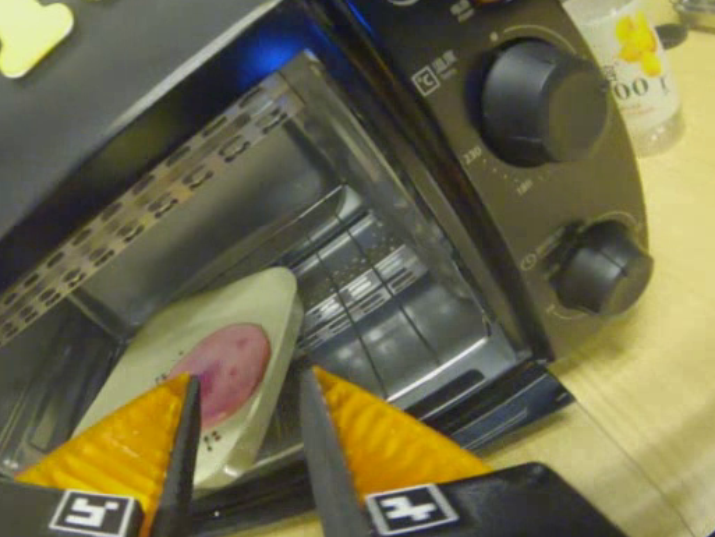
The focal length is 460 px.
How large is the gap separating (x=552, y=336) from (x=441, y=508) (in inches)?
4.55

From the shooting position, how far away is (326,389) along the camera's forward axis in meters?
0.129

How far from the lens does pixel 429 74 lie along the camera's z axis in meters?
0.099

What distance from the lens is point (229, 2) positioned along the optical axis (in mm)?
413

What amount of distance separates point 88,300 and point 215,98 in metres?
0.313

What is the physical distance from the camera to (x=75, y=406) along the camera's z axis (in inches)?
9.65

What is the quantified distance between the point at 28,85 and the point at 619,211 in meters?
0.580

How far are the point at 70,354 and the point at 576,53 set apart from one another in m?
0.352

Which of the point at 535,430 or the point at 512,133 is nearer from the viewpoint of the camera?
the point at 512,133

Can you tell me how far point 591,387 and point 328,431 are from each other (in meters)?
0.135

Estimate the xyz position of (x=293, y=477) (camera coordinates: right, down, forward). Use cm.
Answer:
(-2.3, 11.1, 18.8)

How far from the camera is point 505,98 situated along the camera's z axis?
0.101m

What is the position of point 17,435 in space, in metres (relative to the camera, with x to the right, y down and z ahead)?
(-0.182, 0.121, 0.188)

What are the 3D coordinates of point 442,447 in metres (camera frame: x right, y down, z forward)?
(0.023, 0.049, 0.101)

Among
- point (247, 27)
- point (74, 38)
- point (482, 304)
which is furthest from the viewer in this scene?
point (74, 38)

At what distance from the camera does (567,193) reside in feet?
0.425

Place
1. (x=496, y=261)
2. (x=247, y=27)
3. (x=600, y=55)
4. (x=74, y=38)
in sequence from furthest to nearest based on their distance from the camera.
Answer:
(x=74, y=38) > (x=600, y=55) > (x=496, y=261) > (x=247, y=27)

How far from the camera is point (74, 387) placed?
25.6 cm

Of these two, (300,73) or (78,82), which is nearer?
(300,73)

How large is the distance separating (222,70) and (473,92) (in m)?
0.064

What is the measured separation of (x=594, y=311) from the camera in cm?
14.5

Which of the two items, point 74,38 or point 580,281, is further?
point 74,38

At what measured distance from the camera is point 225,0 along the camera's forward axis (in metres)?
0.411
